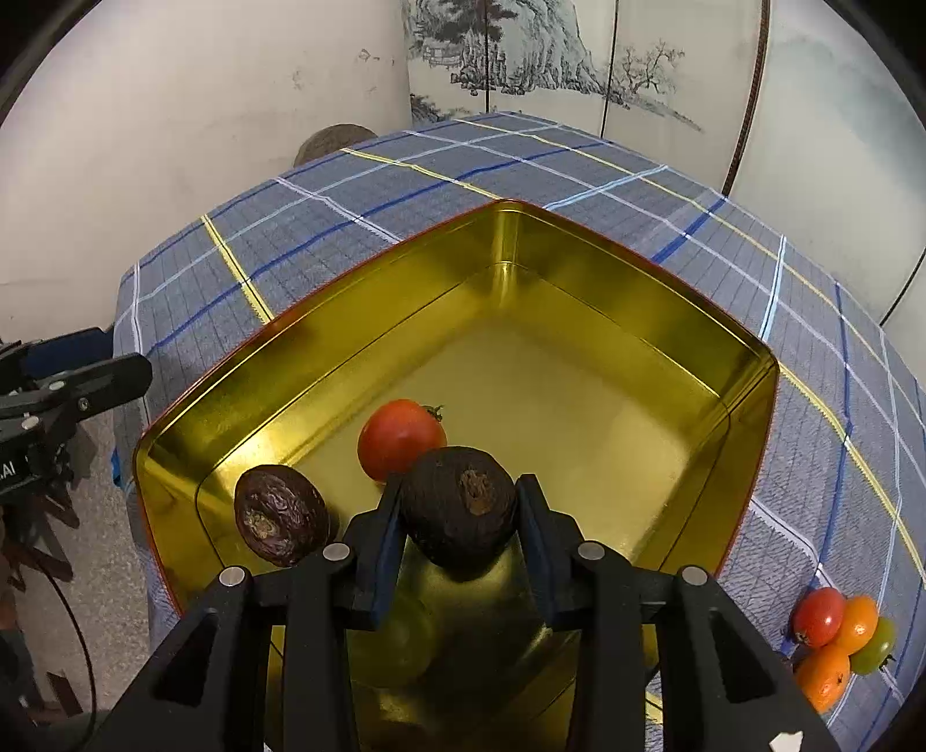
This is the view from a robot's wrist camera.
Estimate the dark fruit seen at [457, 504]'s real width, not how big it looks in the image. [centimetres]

3.8

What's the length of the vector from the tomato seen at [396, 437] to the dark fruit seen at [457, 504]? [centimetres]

3.8

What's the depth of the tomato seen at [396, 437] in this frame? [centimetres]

12.3

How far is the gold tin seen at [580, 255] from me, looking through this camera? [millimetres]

177

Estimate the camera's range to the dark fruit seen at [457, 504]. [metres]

0.096

